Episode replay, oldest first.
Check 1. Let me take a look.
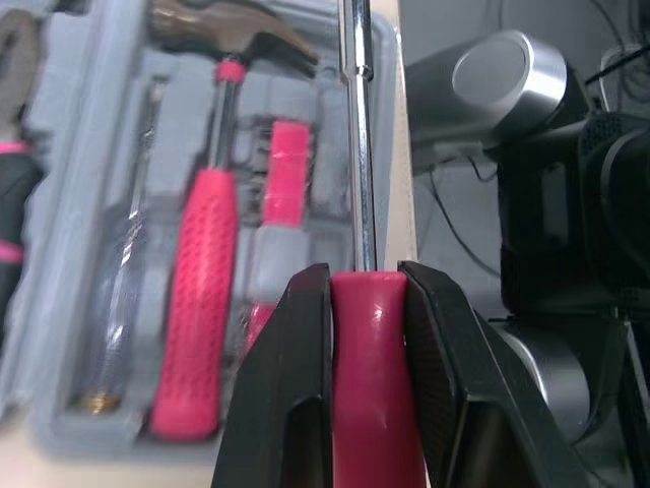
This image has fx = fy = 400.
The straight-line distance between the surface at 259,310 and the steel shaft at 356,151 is 8.1 cm.
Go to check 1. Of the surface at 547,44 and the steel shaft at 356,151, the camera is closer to the steel shaft at 356,151.
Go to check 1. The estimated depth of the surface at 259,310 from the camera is 15.3 cm.
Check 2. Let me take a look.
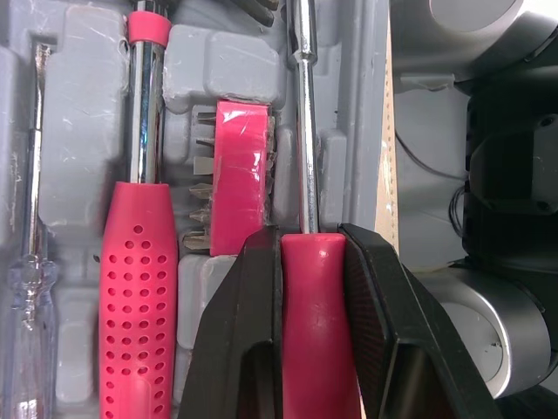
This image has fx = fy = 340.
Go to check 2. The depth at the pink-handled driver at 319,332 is 8.0 cm.
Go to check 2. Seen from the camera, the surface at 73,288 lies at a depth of 10.1 cm.
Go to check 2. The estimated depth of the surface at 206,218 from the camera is 10.3 cm.
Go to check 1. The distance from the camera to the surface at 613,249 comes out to 23.5 cm.
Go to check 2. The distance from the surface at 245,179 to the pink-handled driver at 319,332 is 4.7 cm.
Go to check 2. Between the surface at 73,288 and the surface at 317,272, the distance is 7.3 cm.
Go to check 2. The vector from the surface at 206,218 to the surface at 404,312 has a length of 6.2 cm.
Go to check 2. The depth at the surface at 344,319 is 8.2 cm.
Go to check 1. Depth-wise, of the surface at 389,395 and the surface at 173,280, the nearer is the surface at 389,395.
